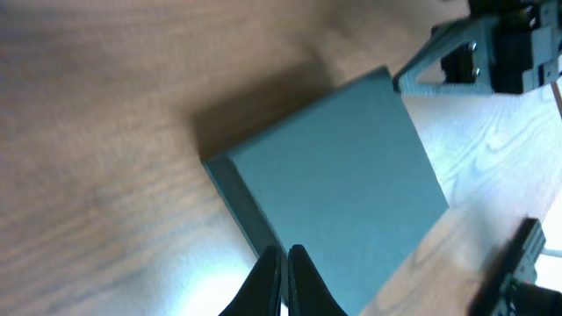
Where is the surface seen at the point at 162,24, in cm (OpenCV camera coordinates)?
(-11.6, -13.0, 27.3)

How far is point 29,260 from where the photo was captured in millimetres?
210

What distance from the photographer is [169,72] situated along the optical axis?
0.894 ft

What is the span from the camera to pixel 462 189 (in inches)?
19.70

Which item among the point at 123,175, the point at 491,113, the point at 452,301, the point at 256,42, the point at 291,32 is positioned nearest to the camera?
the point at 123,175

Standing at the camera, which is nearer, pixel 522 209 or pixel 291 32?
pixel 291 32

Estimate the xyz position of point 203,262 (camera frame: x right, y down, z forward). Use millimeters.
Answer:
(-76, 100, 272)

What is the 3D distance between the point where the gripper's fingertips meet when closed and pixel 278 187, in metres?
0.13

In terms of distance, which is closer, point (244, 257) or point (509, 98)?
point (244, 257)

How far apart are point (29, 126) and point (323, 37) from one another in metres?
0.32

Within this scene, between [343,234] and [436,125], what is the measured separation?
33.1 cm

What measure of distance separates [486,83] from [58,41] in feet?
1.18

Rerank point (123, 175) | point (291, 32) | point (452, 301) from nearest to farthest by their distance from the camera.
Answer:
point (123, 175)
point (291, 32)
point (452, 301)

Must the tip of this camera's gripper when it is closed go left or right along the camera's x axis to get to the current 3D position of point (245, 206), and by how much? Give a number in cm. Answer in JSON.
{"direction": "left", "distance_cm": 3.3}

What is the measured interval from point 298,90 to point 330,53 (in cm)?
7.8

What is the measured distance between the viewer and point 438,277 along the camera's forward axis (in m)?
0.45

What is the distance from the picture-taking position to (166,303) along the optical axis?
9.95 inches

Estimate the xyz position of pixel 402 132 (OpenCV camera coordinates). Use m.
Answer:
(0.126, -0.027, 0.300)

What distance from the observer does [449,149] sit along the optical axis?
491 mm

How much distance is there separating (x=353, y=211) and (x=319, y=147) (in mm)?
67

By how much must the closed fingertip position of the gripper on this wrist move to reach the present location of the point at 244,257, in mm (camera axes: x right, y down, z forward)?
(-39, 68, 197)

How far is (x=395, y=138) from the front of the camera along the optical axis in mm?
294

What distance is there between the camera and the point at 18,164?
21.2 cm

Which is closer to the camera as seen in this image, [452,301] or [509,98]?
[452,301]

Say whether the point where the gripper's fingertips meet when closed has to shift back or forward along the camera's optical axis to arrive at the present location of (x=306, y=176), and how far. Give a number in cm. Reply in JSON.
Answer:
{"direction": "forward", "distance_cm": 14.3}

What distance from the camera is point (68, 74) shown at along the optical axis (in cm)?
23.2

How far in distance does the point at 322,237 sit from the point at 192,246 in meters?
0.12
